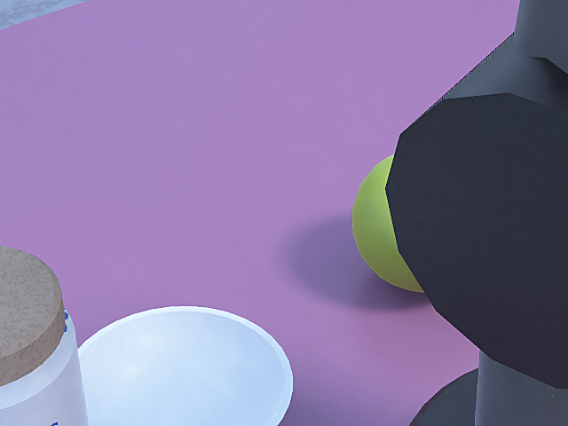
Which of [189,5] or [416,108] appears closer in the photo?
[416,108]

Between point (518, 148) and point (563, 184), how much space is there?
0.015 meters

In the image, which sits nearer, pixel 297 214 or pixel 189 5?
pixel 297 214

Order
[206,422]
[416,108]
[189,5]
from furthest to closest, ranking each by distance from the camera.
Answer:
[189,5] → [416,108] → [206,422]

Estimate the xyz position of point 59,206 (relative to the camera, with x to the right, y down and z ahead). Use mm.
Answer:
(-107, -3, 764)

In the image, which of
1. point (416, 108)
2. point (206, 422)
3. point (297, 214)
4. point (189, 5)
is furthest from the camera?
point (189, 5)

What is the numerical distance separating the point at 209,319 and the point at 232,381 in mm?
27

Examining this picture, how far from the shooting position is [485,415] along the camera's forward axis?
546mm

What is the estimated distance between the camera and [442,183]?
1.525 feet

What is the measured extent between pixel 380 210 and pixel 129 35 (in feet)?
0.838

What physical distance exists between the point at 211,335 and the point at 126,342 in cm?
3.5

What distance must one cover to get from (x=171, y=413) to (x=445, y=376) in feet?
0.375

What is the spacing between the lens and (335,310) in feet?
2.303

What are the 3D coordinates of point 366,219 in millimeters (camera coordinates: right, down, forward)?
(35, 3, 684)

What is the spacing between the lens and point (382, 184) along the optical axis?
682 millimetres

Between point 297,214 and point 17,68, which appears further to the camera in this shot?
point 17,68

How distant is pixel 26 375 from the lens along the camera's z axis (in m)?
0.495

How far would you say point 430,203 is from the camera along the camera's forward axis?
1.549ft

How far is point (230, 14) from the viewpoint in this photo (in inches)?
35.17

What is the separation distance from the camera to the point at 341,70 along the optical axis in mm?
847

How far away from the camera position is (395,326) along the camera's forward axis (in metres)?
0.693

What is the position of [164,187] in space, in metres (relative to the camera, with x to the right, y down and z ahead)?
(-0.057, -0.012, 0.773)

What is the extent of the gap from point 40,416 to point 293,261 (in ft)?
0.801
